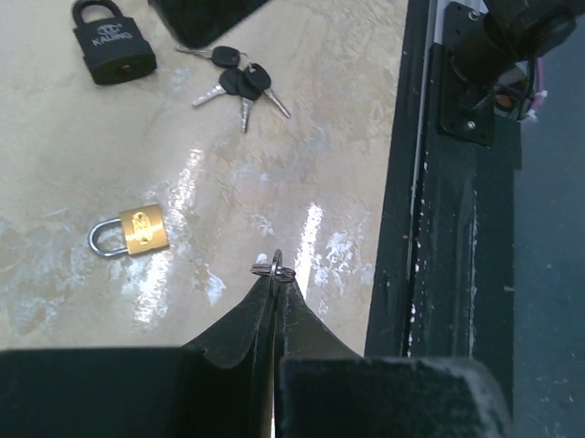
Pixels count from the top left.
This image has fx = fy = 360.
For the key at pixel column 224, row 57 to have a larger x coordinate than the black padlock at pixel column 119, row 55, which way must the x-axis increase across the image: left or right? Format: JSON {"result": "right"}
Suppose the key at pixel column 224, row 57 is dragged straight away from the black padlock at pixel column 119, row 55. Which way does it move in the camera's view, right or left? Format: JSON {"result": "right"}
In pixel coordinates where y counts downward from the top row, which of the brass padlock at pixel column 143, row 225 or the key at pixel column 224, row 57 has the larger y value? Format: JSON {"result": "the brass padlock"}
